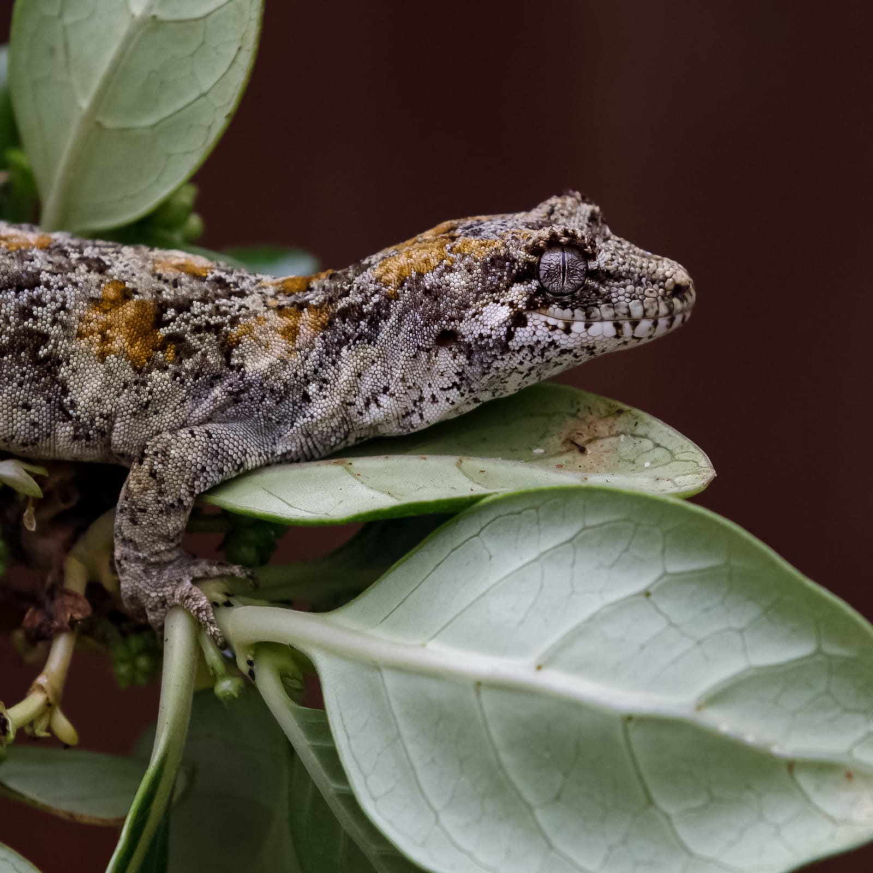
shallower of the spot at column 465, row 319 and the spot at column 413, row 628	The spot at column 413, row 628.
the pale green leaf seen at column 478, row 461 camera range	4.3 inches.
the spot at column 58, row 302 distance from lens	4.7 inches.
3D distance between the spot at column 413, row 628 and the pale green leaf seen at column 478, row 461	0.7 inches.
the spot at column 228, row 369 depth value	4.8 inches.
